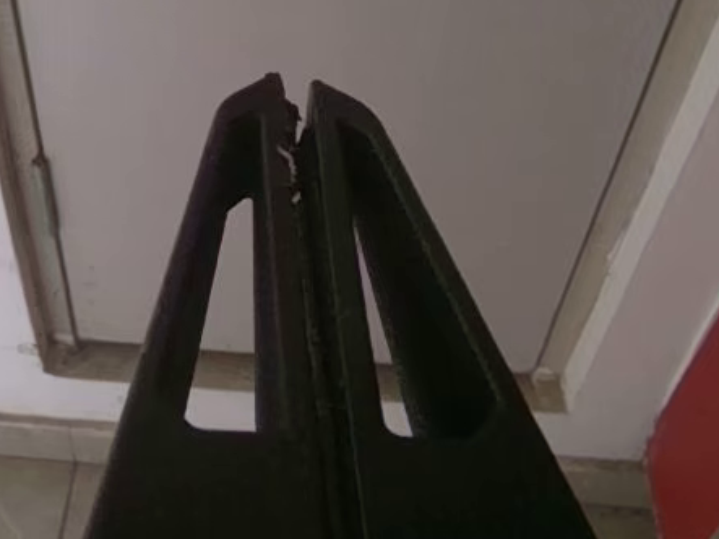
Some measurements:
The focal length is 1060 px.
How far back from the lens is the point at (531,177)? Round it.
94 cm, roughly.

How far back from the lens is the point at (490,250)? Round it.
102 cm, roughly.

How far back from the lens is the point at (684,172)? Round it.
89 cm, roughly.

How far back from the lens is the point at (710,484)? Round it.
103 cm, roughly.

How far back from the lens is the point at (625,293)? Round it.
101 cm, roughly.

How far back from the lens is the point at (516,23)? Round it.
81 cm, roughly.

